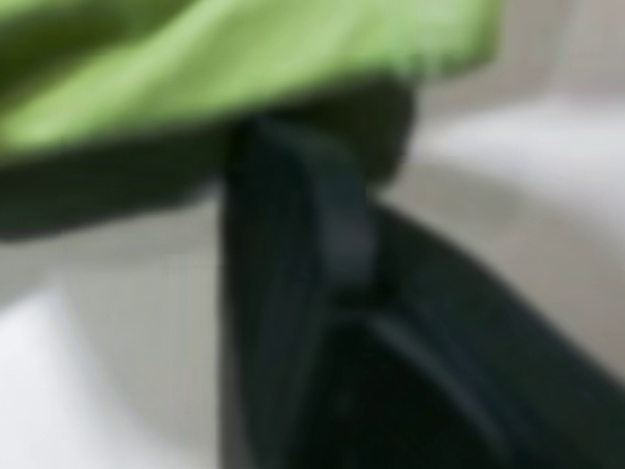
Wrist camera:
range to pixel (562, 129)	11.6 cm
distant one of pixel (411, 209), pixel (446, 388)	pixel (411, 209)
depth to pixel (38, 291)	12.5 cm
pixel (454, 124) depth estimate	11.5 cm
pixel (624, 298) range from camera	11.6 cm
pixel (73, 393) range from camera	12.6 cm
spatial distance pixel (73, 393) to pixel (454, 124)	6.4 cm
